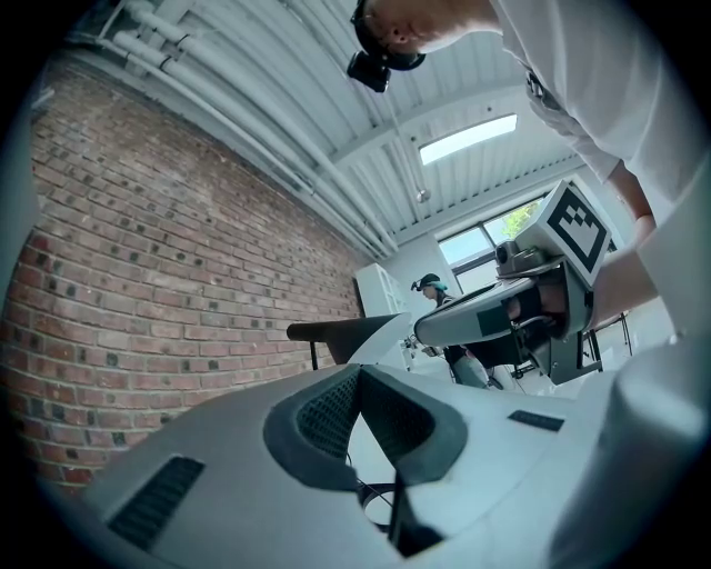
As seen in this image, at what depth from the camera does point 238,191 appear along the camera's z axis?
33.69 inches

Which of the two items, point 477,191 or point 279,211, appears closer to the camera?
point 279,211

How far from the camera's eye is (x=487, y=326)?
0.10m

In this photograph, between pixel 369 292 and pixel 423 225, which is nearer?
pixel 369 292

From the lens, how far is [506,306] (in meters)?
0.09

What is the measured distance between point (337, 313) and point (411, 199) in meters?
2.16

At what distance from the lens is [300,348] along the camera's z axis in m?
0.89

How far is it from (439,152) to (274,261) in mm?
1774

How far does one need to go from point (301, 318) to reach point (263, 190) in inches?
39.23

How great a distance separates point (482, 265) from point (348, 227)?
2476 millimetres

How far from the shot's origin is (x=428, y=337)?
0.453 feet

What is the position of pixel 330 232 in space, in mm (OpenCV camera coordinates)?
(-310, -573, 1876)

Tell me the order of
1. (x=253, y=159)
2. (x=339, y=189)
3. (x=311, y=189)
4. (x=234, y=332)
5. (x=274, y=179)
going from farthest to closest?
(x=339, y=189), (x=311, y=189), (x=274, y=179), (x=253, y=159), (x=234, y=332)

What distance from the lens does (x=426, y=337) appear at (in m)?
0.14

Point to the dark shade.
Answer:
(347, 331)

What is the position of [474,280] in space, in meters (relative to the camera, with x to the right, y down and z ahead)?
(2.094, -0.030, 2.628)

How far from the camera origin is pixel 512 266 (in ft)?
0.40

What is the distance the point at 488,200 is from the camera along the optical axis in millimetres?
2410
